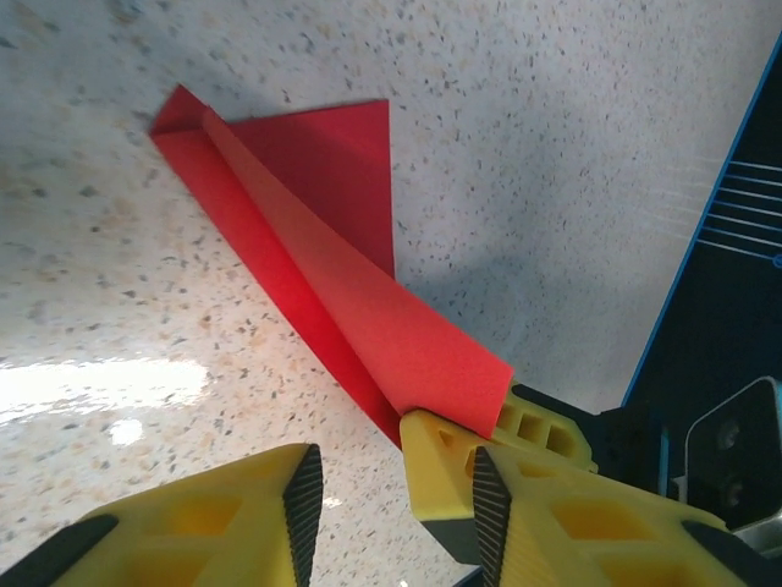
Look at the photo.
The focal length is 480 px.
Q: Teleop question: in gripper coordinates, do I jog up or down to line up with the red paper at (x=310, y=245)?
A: Up.
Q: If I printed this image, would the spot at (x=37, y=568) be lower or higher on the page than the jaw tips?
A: Lower.
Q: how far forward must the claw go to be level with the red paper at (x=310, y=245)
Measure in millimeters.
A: 55 millimeters.
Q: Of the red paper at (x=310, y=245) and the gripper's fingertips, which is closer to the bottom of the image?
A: The gripper's fingertips.
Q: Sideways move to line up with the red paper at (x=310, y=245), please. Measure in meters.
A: Left by 0.024 meters.
